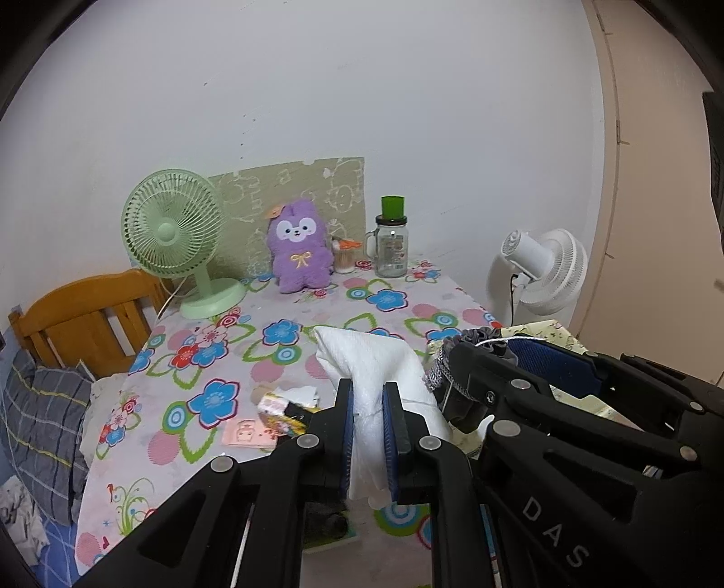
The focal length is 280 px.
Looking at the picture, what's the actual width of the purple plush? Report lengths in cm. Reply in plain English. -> roughly 12.4 centimeters
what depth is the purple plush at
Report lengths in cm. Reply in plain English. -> It's 58.3 centimeters away.
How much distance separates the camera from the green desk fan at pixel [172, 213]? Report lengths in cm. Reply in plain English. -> About 37.3 centimeters.
